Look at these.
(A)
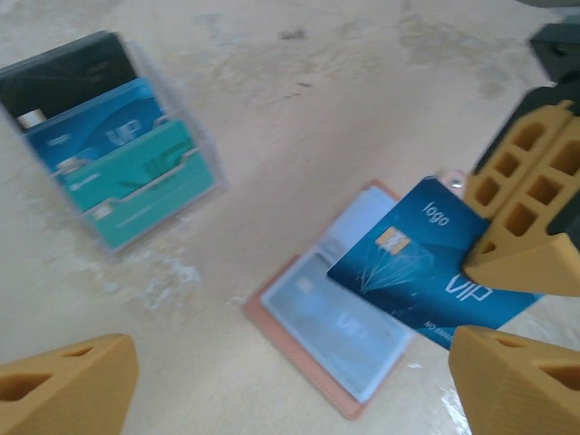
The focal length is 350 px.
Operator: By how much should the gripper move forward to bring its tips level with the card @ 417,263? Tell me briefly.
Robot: 4.4 centimeters in the pointing direction.
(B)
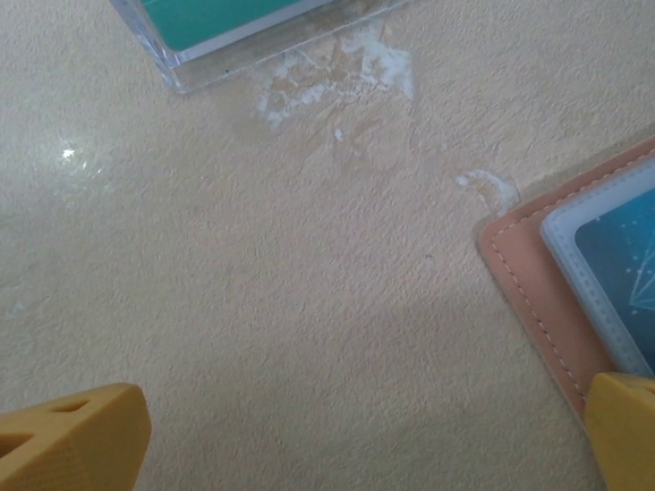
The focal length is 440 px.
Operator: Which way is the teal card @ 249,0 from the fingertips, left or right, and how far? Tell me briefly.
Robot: For the teal card @ 249,0: 2.8 centimeters left.
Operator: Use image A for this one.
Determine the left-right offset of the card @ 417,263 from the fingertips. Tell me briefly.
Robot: I'd say 4.9 centimeters right.
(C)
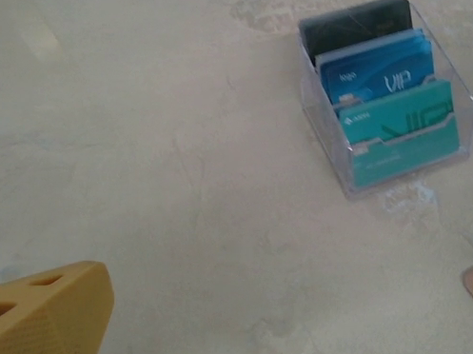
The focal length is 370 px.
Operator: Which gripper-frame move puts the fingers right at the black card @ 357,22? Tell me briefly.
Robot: Move the gripper 5.0 centimeters right, 2.7 centimeters up and 22.1 centimeters forward.
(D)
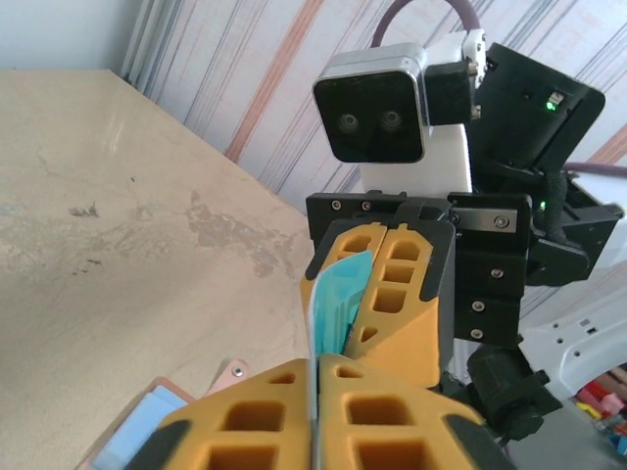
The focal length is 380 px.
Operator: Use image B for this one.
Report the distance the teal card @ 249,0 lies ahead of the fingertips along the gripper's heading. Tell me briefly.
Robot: Roughly 5.3 centimeters ahead of the tips.
